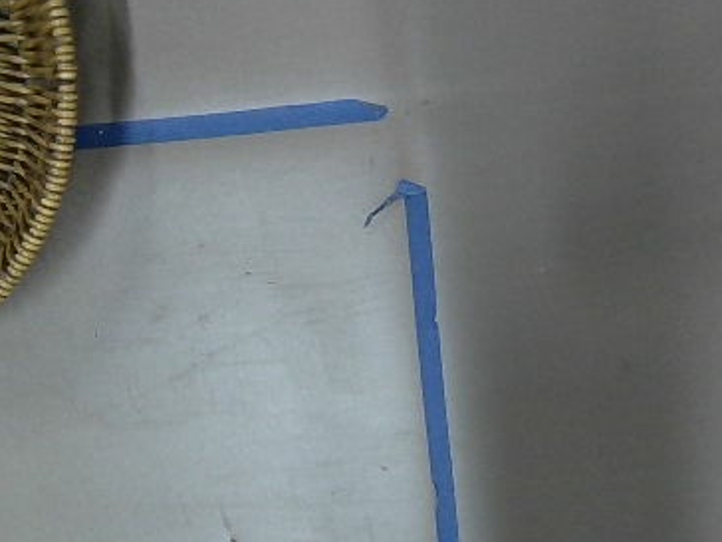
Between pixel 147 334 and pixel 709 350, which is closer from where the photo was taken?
pixel 709 350

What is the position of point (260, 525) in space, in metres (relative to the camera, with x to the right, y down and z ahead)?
(-0.047, 0.119, 0.427)

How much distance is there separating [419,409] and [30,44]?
0.22 meters

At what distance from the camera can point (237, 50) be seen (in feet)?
1.31

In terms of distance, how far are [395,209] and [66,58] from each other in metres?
0.14

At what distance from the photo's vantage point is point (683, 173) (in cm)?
38.3

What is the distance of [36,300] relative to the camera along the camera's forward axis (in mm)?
424

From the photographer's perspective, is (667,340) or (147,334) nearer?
(667,340)

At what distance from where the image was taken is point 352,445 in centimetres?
41.6

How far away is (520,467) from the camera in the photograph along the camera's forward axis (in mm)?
409

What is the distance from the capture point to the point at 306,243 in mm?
406

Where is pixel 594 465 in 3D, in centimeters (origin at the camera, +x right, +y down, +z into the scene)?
(10.5, 8.8, 40.4)

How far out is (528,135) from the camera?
38.9 centimetres

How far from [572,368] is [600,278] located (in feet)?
0.14

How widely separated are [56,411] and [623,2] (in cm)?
30.5

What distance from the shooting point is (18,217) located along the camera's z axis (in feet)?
1.29

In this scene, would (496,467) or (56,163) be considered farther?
(496,467)

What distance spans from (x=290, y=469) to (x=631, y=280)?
0.18 meters

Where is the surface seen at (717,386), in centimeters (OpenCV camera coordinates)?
(15.7, 5.0, 39.3)

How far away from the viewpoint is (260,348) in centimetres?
41.5

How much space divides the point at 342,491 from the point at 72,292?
0.15 metres
